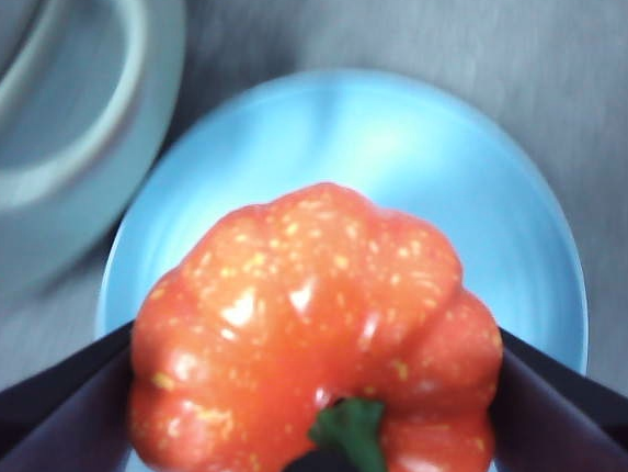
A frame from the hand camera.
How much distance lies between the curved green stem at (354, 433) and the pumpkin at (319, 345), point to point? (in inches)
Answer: 0.6
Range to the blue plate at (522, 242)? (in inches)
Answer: 8.8
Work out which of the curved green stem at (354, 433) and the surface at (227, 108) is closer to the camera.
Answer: curved green stem at (354, 433)
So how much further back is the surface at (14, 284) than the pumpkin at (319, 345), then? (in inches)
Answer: 4.4
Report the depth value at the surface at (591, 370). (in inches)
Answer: 8.9
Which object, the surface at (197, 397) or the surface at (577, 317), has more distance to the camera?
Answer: surface at (577, 317)
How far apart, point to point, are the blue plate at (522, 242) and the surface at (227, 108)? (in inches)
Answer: 5.7
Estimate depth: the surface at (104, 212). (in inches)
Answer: 7.8
